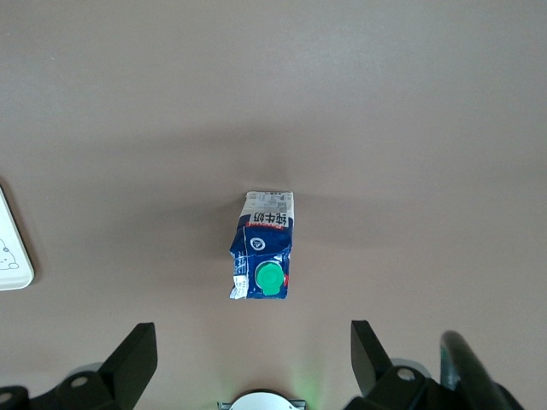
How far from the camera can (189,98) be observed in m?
0.501

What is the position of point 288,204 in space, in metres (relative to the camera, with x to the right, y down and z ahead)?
(0.019, -0.003, 0.491)

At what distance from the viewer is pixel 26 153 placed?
1.746 feet

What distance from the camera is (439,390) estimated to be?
10.5 centimetres

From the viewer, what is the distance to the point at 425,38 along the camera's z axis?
466 mm

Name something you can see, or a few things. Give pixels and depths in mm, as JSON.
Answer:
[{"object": "carton", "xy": [266, 248], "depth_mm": 375}]

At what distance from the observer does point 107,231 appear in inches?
22.65

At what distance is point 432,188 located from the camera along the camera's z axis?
0.538 m

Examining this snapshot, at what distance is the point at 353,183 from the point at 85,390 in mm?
486

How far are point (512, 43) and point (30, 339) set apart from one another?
98.6cm

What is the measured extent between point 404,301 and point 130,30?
0.637 meters

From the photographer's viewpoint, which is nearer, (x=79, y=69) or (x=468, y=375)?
(x=468, y=375)

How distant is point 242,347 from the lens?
2.143ft

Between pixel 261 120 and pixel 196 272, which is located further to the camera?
pixel 196 272

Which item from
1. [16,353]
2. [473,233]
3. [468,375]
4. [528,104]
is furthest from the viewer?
[16,353]

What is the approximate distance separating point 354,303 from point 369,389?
51.5 centimetres

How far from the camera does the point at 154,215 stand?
0.564 metres

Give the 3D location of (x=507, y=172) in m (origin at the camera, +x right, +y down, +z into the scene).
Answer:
(0.373, -0.055, 0.527)
